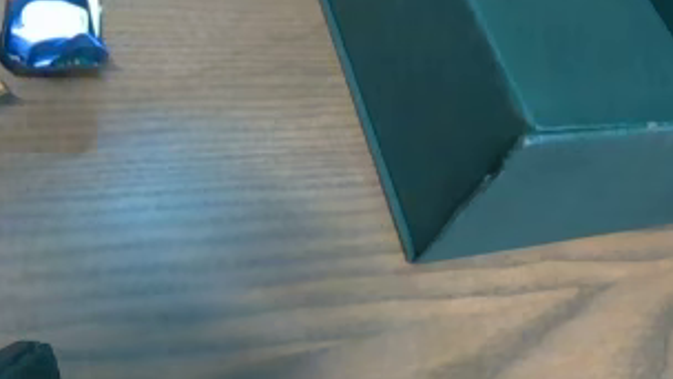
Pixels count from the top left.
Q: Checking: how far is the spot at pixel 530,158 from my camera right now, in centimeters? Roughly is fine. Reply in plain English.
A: I'd estimate 19 cm.
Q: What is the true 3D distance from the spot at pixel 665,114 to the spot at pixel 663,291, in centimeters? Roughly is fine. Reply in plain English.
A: Approximately 10 cm.
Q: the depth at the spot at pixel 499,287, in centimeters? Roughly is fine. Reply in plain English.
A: Around 26 cm.
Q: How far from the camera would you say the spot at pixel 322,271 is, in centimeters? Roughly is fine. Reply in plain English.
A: Estimated at 24 cm.
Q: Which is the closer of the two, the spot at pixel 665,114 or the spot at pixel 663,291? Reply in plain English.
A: The spot at pixel 663,291 is nearer.
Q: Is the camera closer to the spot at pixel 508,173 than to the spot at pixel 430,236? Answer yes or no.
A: yes
